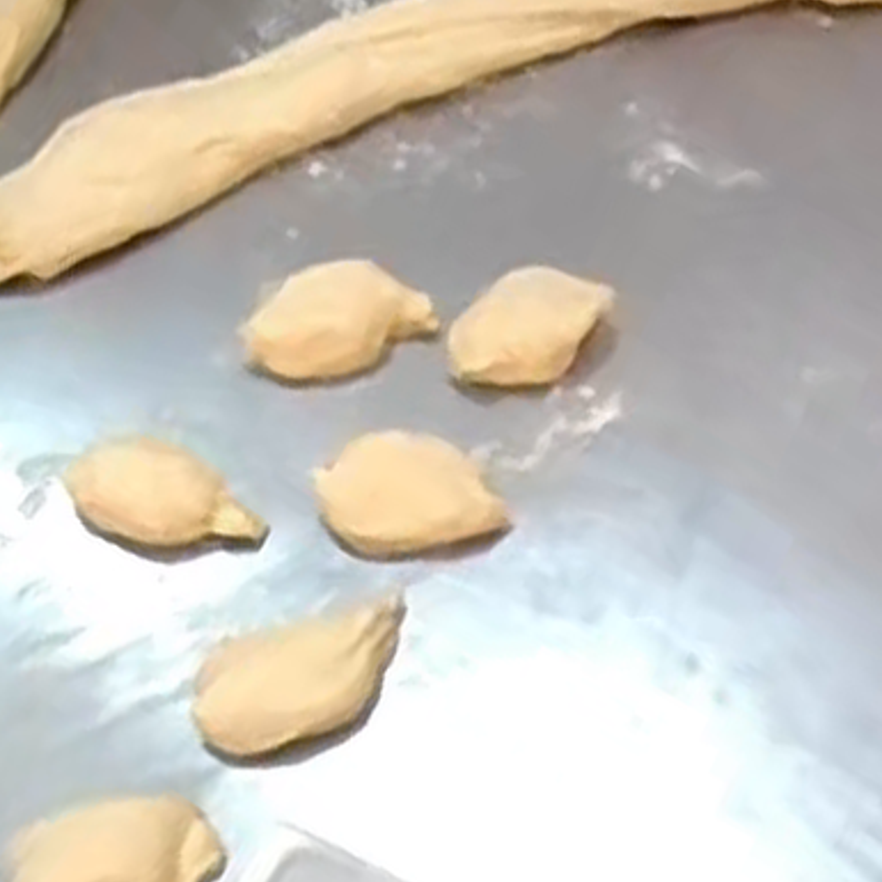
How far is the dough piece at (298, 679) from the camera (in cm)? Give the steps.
Opposite edges: (190, 708), (397, 649)
True span ≈ 7.5 cm
Span in pixels = sqrt((397 - 190)^2 + (708 - 649)^2) = 215 px
Focal length ≈ 1700 px
Distance = focal length * true span / span in pixels = 1700 * 7.5 / 215 = 59.3 cm
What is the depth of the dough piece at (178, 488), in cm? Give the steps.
Opposite edges: (64, 471), (267, 532)
True span ≈ 8.0 cm
Span in pixels = sqrt((267 - 64)^2 + (532 - 471)^2) = 212 px
Distance = focal length * true span / span in pixels = 1700 * 8.0 / 212 = 64.2 cm
